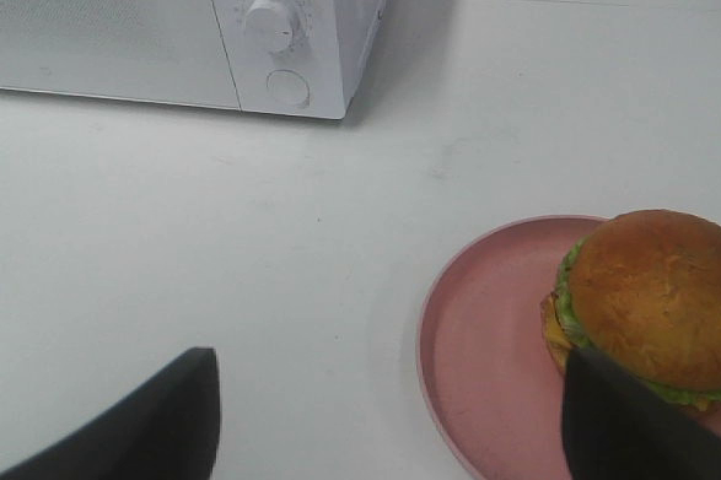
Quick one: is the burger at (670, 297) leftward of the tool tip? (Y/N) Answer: N.
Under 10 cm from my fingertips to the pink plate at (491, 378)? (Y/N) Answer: N.
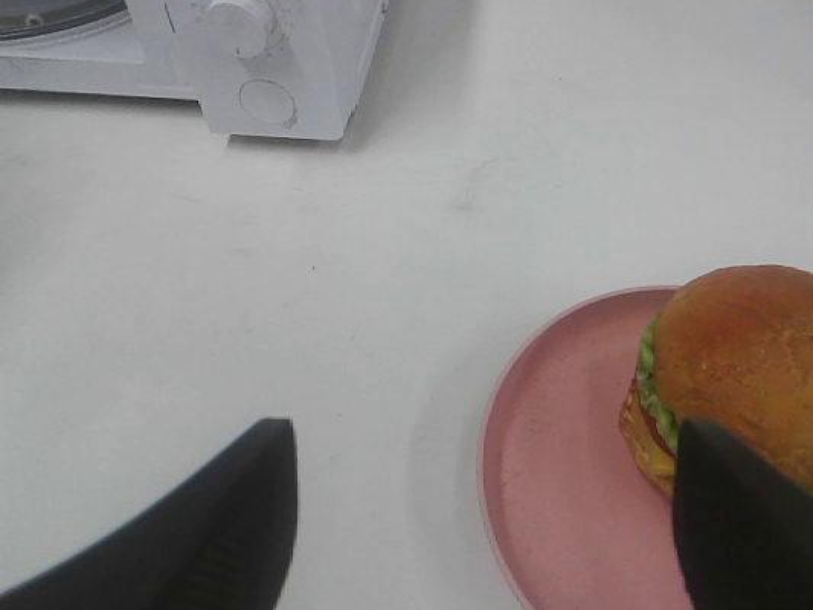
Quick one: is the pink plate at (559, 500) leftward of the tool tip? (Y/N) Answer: N.
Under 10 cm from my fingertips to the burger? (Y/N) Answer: N.
